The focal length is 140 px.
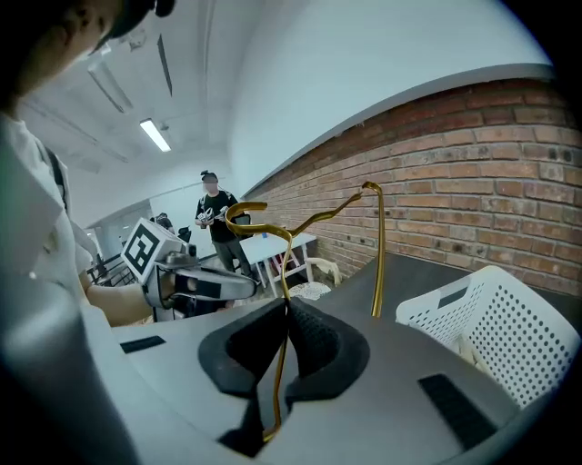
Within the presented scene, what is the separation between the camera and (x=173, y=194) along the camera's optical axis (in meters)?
3.05

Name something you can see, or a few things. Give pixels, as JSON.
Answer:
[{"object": "person", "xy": [215, 222]}, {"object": "wire", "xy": [379, 250]}, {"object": "basket", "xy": [491, 310]}]

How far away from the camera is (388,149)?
48.7 centimetres

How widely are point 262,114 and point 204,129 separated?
8.003 feet

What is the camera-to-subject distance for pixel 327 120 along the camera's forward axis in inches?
22.50

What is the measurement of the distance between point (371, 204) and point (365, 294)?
470 mm

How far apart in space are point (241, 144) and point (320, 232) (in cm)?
198.4

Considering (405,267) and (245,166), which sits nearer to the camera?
(405,267)

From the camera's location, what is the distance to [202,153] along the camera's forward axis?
318.0cm

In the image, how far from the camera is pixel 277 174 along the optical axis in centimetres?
153.9

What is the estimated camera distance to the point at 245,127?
1622mm

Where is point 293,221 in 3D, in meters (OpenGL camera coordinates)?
(0.060, 0.099, -1.547)

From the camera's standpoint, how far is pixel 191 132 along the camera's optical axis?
92.18 inches

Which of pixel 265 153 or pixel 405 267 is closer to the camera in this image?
pixel 405 267

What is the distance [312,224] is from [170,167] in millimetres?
4125

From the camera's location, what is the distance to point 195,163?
124.66 inches

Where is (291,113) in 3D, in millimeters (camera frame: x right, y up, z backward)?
(24, 796, -769)

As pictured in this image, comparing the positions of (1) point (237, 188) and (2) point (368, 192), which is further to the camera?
(1) point (237, 188)
